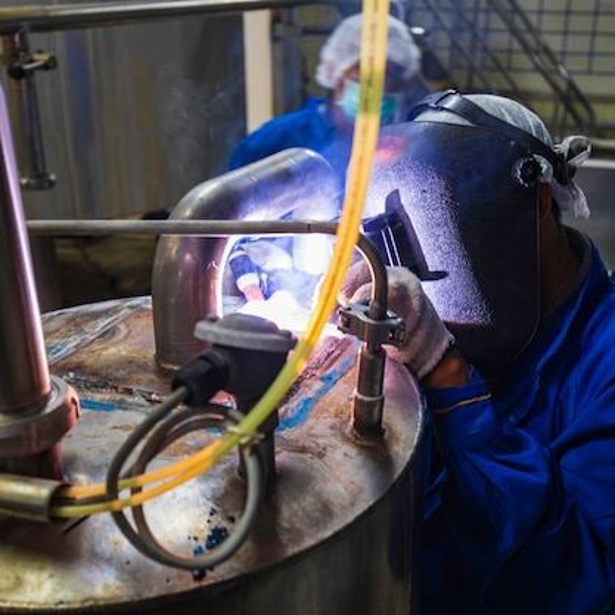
the vertical pipe at pixel (24, 112) depth from viewpoint (centimetres) ... 209.9
length of the vertical pipe at pixel (24, 112) (centimetres) ... 30.9
the black cable at pixel (152, 447) → the vertical pipe at pixel (24, 112) length (centimetres) ... 139.1
Euclidean distance the welding helmet at pixel (474, 216) to the white welding glove at pixel (409, 310) (centimetres) ... 23.4
estimated width of the welding helmet (centimetres) ... 25.5
camera range to the stainless steel pipe at pixel (205, 255) (centimetres) ... 111.0
